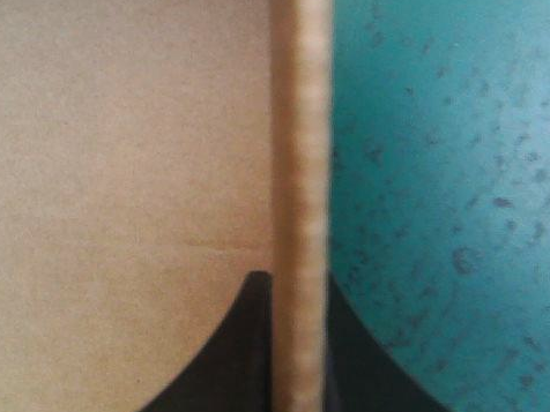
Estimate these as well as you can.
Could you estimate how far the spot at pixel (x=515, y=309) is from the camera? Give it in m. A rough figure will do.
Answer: 0.19
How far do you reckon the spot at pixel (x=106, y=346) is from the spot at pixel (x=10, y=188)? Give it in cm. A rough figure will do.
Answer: 5
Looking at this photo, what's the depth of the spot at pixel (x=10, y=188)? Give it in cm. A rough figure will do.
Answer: 17
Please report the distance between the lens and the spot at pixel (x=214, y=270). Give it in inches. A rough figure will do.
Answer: 7
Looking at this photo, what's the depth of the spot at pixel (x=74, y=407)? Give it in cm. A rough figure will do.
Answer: 18
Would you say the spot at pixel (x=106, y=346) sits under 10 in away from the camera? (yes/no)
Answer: Yes
